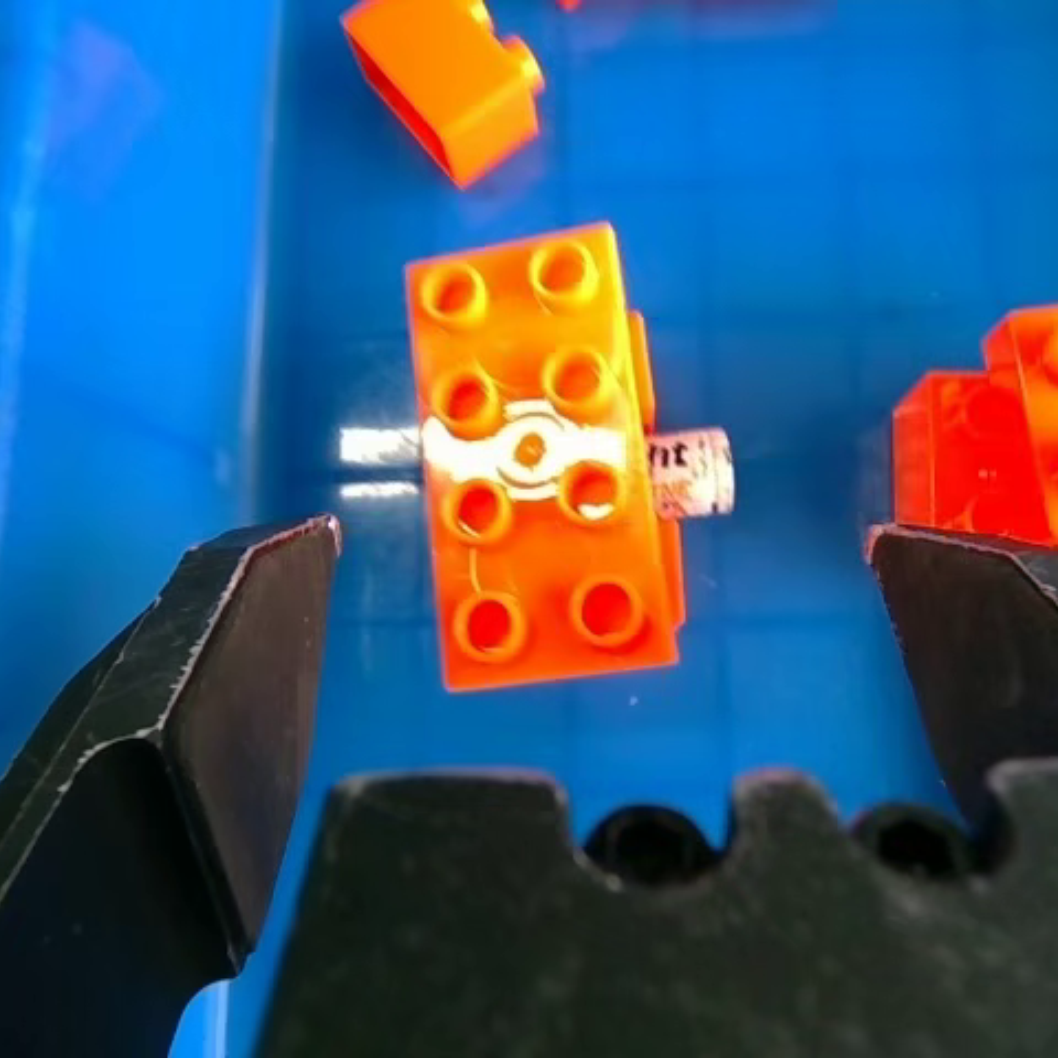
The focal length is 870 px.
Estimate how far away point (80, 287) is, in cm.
10.2
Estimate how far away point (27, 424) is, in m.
0.092
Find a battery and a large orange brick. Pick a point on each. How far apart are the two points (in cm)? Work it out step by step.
Battery: at (693, 472), depth ≈ 12.6 cm
Large orange brick: at (538, 455), depth ≈ 10.9 cm
Gap across the image ≈ 2.2 cm
Depth gap = 12.6 − 10.9 = 1.7 cm
Distance = √(gap across the image² + depth gap²) = √(2.2² + 1.7²) = 2.8 cm
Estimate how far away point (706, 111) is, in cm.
15.3
